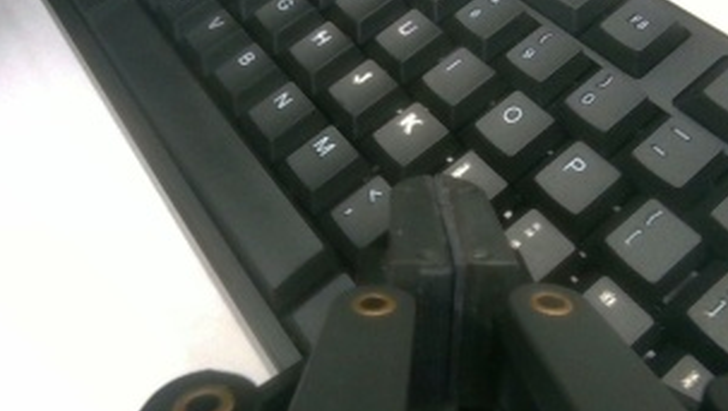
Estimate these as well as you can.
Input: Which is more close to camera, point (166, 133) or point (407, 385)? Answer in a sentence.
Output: I'd say point (407, 385).
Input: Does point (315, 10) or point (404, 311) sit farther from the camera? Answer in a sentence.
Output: My answer is point (315, 10).
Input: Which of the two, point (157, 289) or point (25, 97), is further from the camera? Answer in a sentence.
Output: Point (25, 97) is further away.
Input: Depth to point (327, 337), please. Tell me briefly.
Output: Looks like 6.2 centimeters.
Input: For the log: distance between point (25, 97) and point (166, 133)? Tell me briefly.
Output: Roughly 7.6 centimeters in a straight line.
